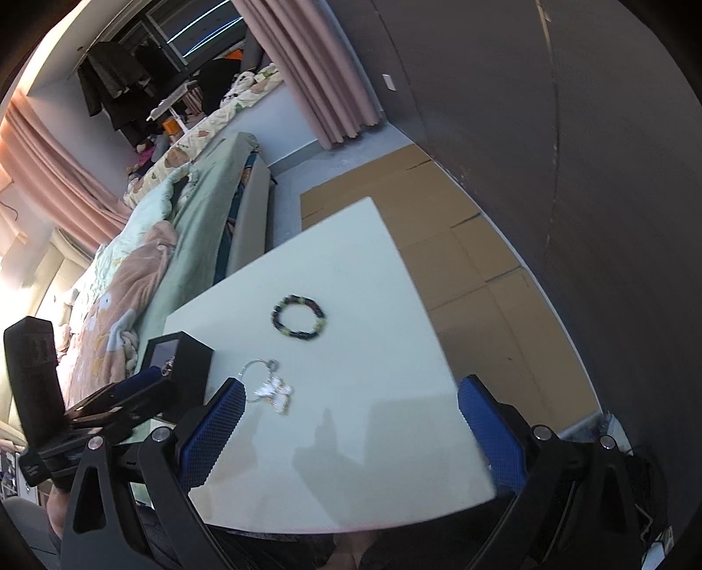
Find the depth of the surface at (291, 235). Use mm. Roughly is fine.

1224

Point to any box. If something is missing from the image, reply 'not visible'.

(188, 361)

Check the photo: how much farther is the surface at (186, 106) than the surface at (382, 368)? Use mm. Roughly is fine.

1388

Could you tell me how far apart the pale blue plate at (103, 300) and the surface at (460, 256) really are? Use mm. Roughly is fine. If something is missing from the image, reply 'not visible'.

not visible

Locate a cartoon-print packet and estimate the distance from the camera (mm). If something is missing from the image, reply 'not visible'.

not visible

